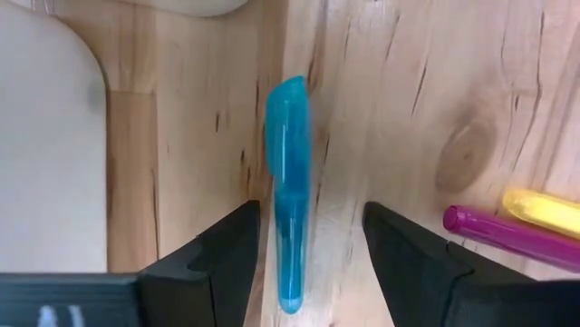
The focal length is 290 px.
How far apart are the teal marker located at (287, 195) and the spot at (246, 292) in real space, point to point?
3.0 centimetres.
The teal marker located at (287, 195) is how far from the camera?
8.7 centimetres.
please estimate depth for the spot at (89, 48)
8.2 centimetres.
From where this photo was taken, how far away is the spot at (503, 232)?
8.5 centimetres.
